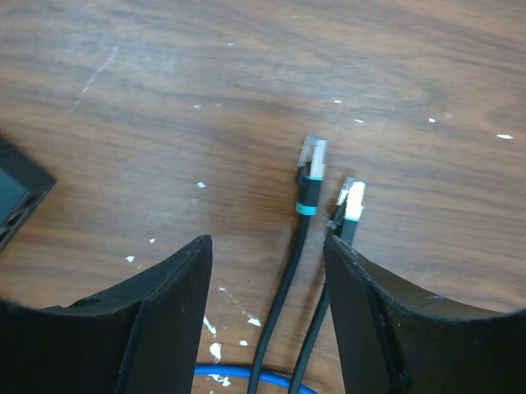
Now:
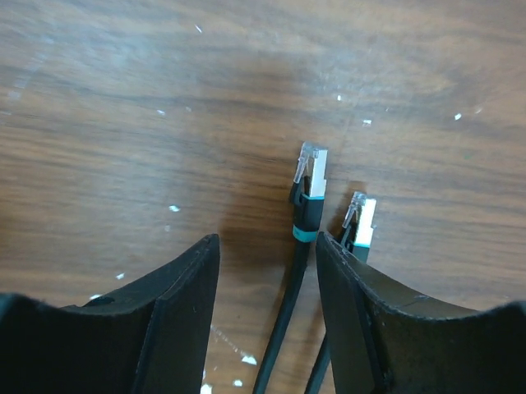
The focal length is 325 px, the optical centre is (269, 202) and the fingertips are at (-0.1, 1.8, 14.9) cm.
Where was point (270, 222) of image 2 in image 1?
[278, 199]
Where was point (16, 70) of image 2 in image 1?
[87, 69]
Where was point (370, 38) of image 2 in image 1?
[362, 56]
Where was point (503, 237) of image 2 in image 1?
[470, 222]
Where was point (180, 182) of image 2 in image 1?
[208, 163]
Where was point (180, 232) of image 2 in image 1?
[205, 205]
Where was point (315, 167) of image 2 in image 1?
[315, 154]
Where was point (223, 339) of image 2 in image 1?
[234, 301]
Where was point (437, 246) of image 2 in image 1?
[416, 228]
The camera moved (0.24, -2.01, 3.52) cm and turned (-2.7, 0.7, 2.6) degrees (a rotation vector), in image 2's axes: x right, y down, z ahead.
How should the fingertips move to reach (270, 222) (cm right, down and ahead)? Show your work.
Same point in image 1: (278, 199)
Lens distortion: small
With the camera's turn undone = (278, 199) rotated by (2.7, -0.7, -2.6) degrees = (274, 183)
Parallax in y = 183 - 222 = -39 px
Pixels from centre = 183 - 202 = -19 px
Depth = (focal length * move down - pixels from centre * move ahead) / parallax = (325 * (-2.01) - (-19) * 3.52) / (-39) = (-653.25 - (-66.88)) / (-39) = -586.37 / (-39) = 15.0 cm
Right of the camera = (x - centre x) * depth / focal length = (270 - 269) * 15.0 / 325 = 0.0 cm
Down from the camera = (y - centre y) * depth / focal length = (222 - 202) * 15.0 / 325 = 0.9 cm
Offset = (right, down, depth) - fingertips = (0.0, 0.9, 15.0) - (-0.1, 1.8, 14.9) = (0.1, -0.9, 0.1) cm
Between the fingers? maybe
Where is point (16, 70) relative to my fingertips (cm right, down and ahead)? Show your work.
Same point in image 1: (87, 69)
Lens distortion: small
With the camera's turn undone = (87, 69) rotated by (2.7, -0.7, -2.6) degrees = (72, 59)
Parallax in x = 72 - 16 = 56 px
Pixels from centre = 72 - 269 = -197 px
Depth = (focal length * move right - pixels from centre * move ahead) / parallax = (325 * 0.24 - (-197) * 3.52) / 56 = (78 - (-693.44)) / 56 = 771.44 / 56 = 13.8 cm
Right of the camera: about -11.0 cm
Down from the camera: about -5.7 cm
Offset = (right, down, depth) - fingertips = (-11.0, -5.7, 13.8) - (-0.1, 1.8, 14.9) = (-10.9, -7.5, -1.1) cm
Between the fingers? no
